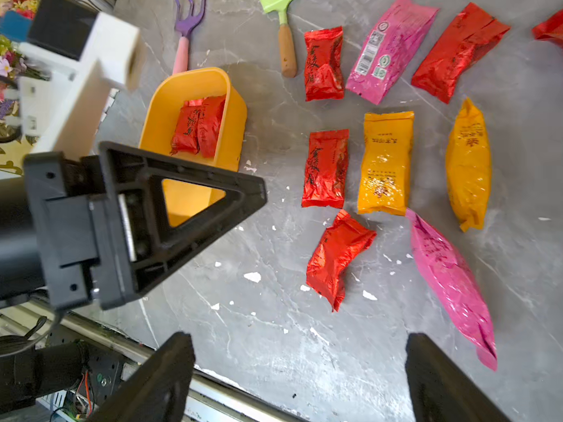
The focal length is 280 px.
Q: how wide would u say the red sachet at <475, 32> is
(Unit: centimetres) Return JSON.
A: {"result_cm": 4.7}
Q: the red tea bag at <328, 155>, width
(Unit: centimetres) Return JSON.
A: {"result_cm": 5.2}
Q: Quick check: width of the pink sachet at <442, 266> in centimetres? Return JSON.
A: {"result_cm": 3.5}
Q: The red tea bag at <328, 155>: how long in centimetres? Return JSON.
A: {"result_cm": 9.5}
